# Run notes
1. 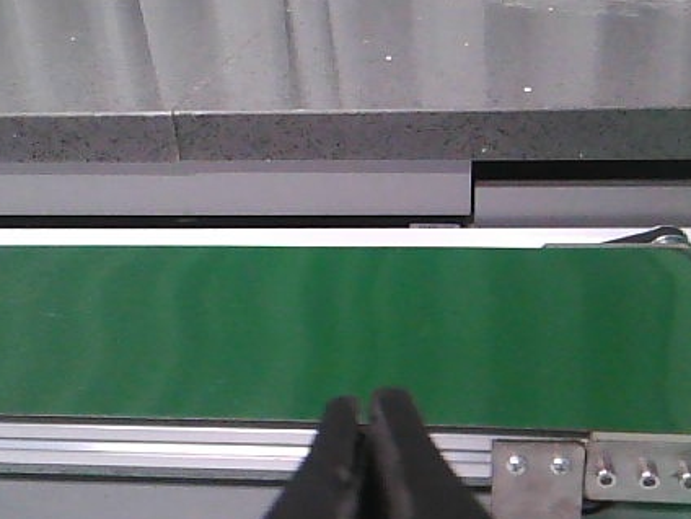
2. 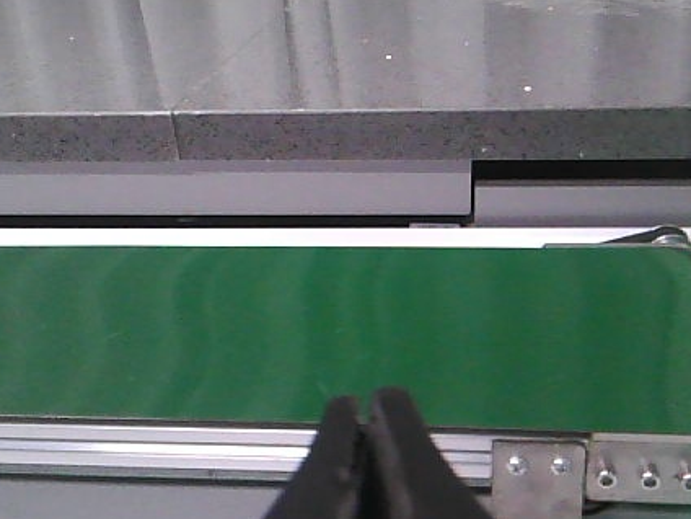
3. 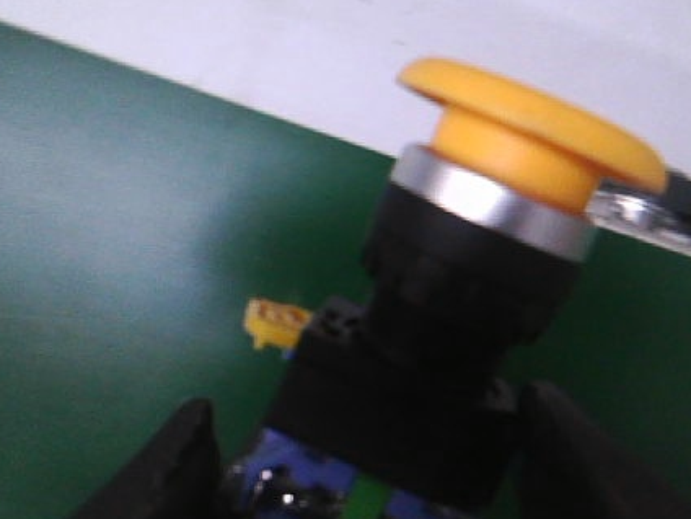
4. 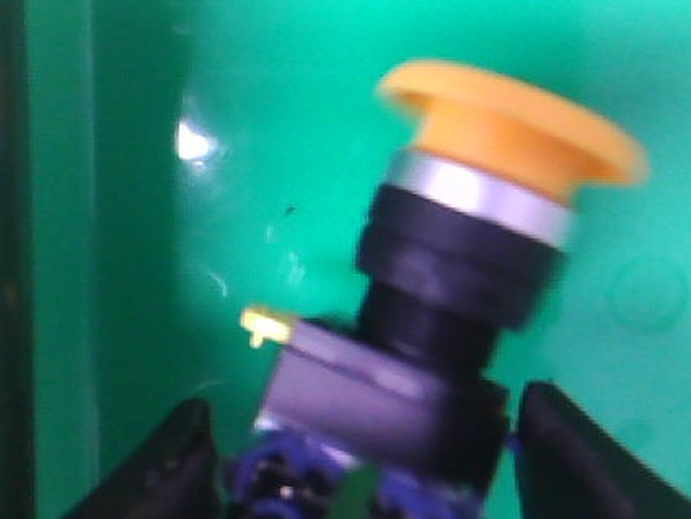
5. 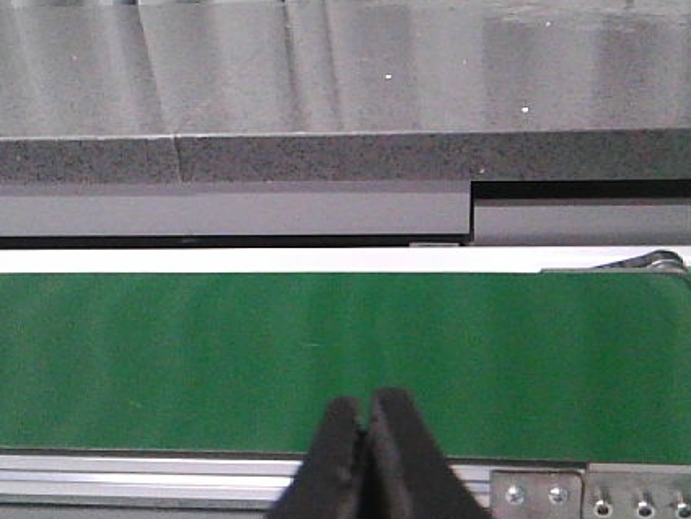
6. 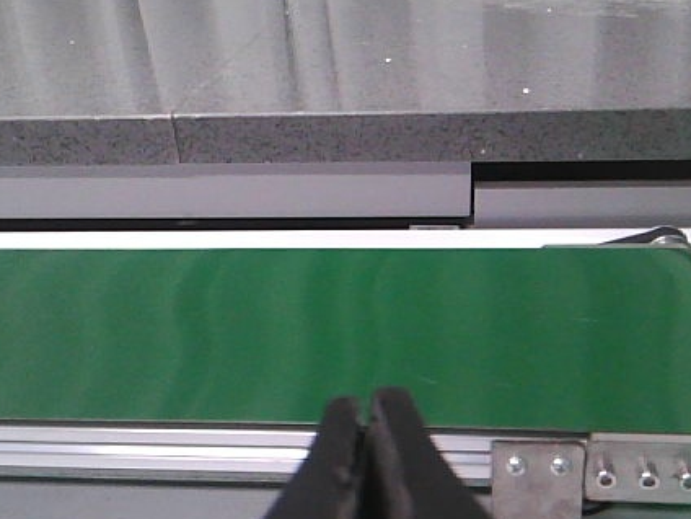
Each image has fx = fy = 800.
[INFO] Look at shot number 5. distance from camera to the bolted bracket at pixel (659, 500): 30 cm
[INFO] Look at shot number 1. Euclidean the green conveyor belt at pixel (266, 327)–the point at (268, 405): 6 cm
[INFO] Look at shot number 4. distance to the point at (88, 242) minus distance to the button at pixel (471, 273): 5 cm
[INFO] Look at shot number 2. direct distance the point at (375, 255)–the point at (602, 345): 13 cm
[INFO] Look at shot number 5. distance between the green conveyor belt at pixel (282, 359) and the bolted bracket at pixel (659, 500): 17 cm
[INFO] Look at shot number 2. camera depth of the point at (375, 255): 43 cm
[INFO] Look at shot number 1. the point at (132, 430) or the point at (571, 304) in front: the point at (132, 430)
